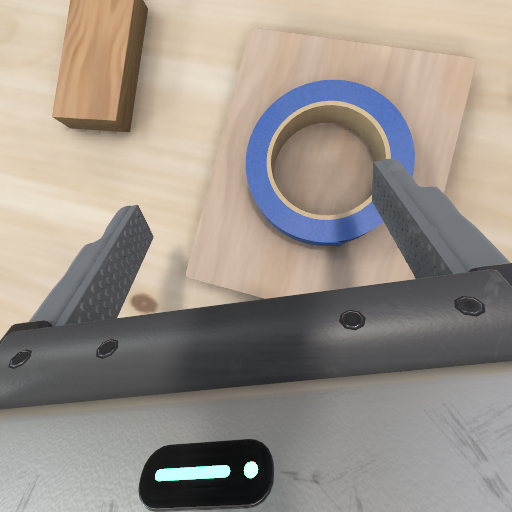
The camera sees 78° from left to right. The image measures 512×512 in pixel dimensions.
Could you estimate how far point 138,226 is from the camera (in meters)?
0.15

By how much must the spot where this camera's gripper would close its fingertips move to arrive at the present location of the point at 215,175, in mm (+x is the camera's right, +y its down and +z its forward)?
(-31, -38, 99)

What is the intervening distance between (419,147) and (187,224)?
188mm

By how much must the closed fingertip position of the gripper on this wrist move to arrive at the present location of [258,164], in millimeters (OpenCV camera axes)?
(3, -38, 69)

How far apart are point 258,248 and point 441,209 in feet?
0.50

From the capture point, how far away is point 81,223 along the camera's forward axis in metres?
0.28

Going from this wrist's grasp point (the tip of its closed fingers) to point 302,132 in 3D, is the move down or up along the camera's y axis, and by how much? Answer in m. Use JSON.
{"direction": "up", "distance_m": 0.069}

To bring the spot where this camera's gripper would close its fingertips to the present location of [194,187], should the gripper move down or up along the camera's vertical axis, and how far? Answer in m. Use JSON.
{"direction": "up", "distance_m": 0.033}

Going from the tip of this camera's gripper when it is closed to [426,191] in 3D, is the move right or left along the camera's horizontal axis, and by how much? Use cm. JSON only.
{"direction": "right", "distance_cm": 6.0}

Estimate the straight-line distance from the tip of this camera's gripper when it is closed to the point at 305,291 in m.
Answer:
0.10

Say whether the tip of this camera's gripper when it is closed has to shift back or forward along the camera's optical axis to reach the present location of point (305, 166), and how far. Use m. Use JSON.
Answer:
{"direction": "forward", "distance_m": 0.089}

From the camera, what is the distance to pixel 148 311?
0.875 ft

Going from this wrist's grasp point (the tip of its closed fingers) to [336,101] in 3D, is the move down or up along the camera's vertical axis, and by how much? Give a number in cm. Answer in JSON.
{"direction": "up", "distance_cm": 8.0}

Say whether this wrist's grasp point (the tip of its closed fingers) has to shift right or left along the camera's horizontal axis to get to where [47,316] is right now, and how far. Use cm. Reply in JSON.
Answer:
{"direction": "left", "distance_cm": 6.4}

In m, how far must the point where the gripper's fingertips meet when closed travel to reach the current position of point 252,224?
0.09

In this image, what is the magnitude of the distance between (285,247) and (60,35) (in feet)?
0.96

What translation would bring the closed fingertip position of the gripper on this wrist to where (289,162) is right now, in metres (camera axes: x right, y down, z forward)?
(0.027, -0.046, 0.091)

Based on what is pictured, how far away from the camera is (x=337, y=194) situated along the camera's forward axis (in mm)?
235

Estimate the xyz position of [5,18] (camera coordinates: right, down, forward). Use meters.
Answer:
(-0.244, -0.231, 0.305)

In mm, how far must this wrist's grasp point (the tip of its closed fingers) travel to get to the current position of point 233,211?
97
